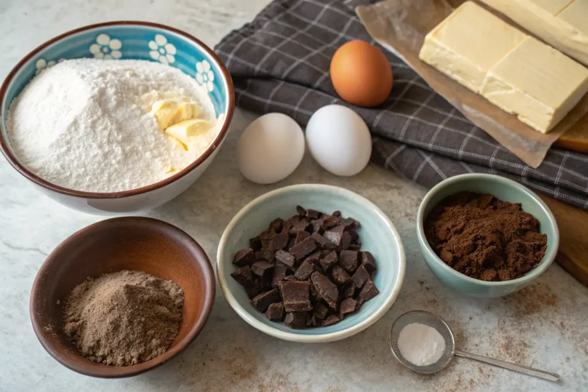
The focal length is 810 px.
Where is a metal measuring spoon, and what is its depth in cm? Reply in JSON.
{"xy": [449, 348], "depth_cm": 57.4}
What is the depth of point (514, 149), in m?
0.65
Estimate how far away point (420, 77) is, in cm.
71.6
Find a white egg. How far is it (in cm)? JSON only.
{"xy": [270, 148], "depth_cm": 64.0}
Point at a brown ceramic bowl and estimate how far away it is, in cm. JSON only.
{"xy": [113, 257], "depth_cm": 59.5}
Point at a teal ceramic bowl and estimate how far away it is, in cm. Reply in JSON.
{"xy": [327, 203], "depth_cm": 62.9}
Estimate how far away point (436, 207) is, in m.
0.62
